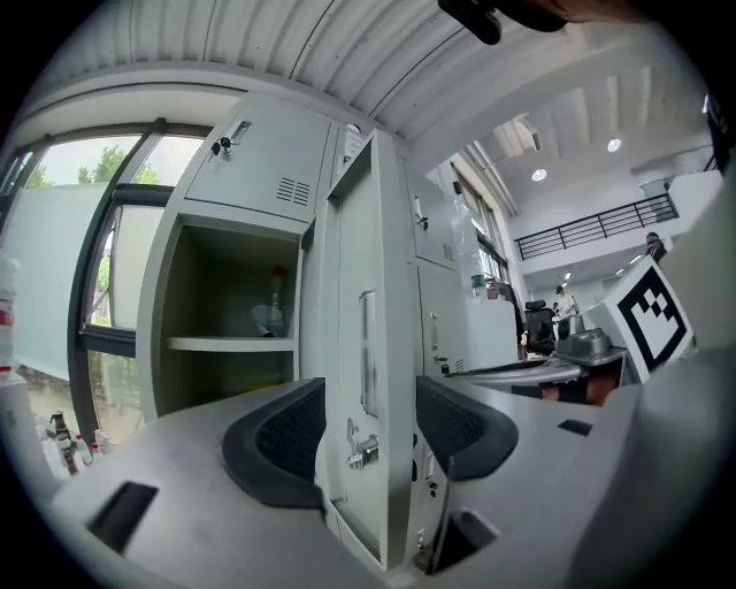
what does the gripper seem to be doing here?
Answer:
it seems to be opening or closing a locker door.
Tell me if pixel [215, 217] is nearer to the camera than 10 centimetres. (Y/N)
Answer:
N.
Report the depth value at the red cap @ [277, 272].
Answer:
54.6 centimetres.
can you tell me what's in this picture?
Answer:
it's a fisheye view of a gripper at an open grey metal locker, with windows on the left and a bright room with a railed upper level on the right.
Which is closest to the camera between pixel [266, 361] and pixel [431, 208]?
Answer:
Pixel [266, 361].
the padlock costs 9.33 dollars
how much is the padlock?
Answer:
9.33 dollars
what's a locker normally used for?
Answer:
storing belongings securely
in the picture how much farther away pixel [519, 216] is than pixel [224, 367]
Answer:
425.2 centimetres.
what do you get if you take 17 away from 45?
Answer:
28
